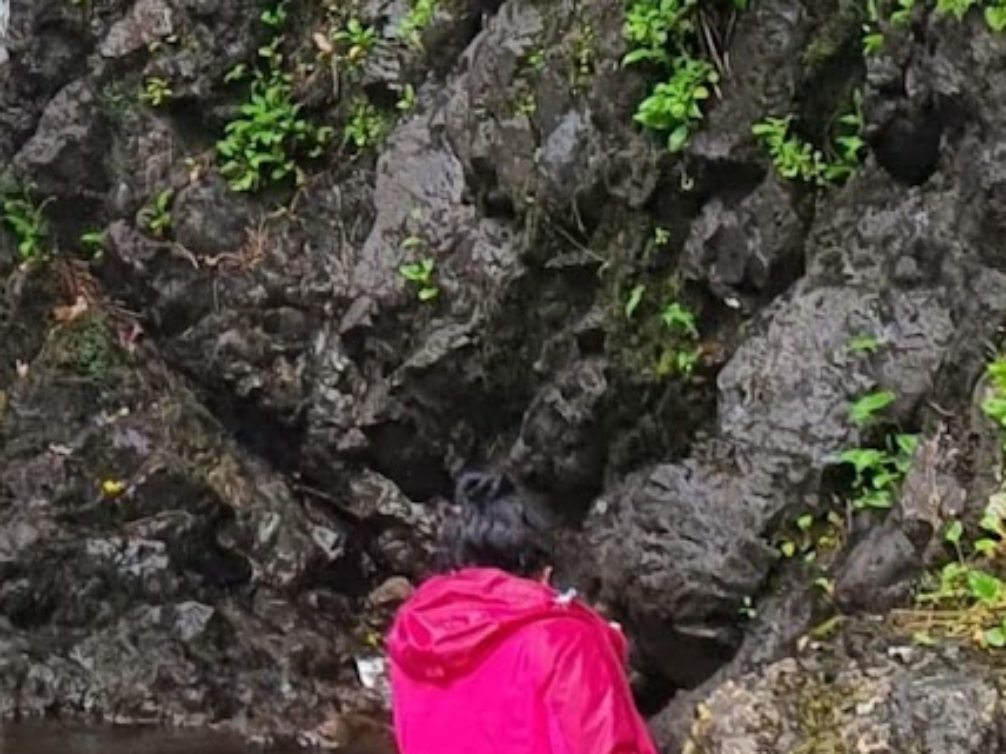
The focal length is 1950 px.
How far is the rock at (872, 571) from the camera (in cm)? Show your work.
Edge pixels: (840, 609), (910, 540)
Real span ≈ 22.9 cm
Span in the image = √((910 − 840)² + (609 − 540)²) = 98 px
Depth = focal length × real span ÷ span in the image = 1950 × 22.9 ÷ 98 = 455.7 cm
